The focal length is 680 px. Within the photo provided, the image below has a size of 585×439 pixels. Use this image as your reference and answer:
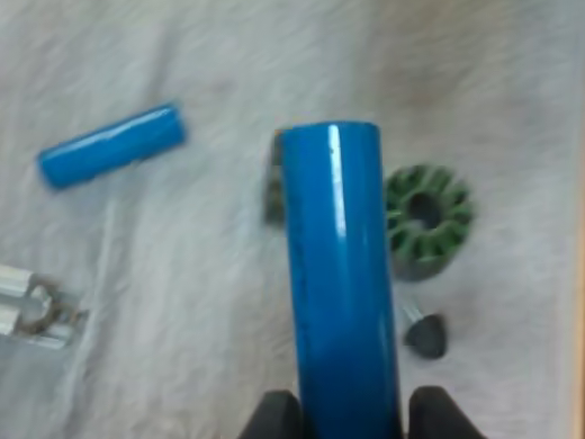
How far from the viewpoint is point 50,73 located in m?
0.338

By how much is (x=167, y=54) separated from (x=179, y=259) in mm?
102

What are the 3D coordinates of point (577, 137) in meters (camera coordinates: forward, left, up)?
(0.316, -0.133, 0.038)

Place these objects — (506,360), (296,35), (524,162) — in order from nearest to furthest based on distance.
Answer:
(506,360), (524,162), (296,35)

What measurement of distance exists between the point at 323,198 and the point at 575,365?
23.1cm

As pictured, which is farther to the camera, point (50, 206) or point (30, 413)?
point (50, 206)

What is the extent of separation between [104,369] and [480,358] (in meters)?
0.160

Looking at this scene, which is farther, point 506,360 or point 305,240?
point 506,360

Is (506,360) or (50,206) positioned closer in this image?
(506,360)

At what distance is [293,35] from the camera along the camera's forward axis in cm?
33.8

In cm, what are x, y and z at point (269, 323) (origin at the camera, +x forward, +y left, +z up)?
(29.8, 1.0, -4.5)

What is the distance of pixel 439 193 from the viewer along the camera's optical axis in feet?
0.890

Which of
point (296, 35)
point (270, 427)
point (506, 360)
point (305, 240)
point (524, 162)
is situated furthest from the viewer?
point (296, 35)

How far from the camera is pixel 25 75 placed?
338 mm

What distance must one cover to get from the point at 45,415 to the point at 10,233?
0.083 meters

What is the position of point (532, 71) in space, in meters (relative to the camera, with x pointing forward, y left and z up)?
(0.327, -0.115, 0.071)

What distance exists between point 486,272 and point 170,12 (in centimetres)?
19.7

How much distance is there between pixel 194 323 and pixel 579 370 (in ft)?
0.547

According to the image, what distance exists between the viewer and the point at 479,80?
326mm

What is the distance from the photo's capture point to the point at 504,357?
28.9cm

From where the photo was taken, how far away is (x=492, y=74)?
1.073 feet

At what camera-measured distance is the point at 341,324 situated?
0.323ft

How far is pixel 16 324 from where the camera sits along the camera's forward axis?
281 mm
